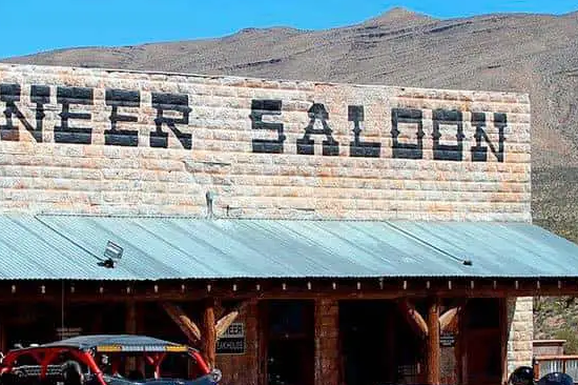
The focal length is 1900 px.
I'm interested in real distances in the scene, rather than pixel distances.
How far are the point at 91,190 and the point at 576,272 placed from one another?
734 centimetres

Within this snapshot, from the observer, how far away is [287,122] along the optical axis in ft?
95.3

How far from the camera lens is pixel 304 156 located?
29.2m

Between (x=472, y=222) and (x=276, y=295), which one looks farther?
(x=472, y=222)

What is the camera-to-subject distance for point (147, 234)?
26.6 meters

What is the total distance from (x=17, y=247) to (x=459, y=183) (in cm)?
918

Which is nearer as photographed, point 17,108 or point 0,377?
point 0,377

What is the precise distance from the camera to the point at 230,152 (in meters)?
28.4

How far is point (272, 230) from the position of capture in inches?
1112

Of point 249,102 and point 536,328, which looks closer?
point 249,102

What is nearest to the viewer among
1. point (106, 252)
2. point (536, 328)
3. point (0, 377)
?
point (0, 377)

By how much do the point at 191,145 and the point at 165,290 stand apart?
13.7 feet

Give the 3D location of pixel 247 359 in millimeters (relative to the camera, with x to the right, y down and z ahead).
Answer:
(-616, 2474, 28188)

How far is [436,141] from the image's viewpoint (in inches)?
1214

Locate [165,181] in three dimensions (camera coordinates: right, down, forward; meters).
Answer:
(-1.81, -0.16, 27.74)

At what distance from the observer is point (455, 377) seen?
99.9 feet

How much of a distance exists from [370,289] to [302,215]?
2954 millimetres

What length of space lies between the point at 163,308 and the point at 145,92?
373 centimetres

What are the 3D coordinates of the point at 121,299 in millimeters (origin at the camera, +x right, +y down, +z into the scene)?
(-2142, 1364, 24191)

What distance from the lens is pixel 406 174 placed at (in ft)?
99.6

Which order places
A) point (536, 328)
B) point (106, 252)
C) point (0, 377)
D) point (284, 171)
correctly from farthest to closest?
point (536, 328) > point (284, 171) > point (106, 252) > point (0, 377)

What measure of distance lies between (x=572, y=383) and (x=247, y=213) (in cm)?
608

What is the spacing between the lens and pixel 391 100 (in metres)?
30.4
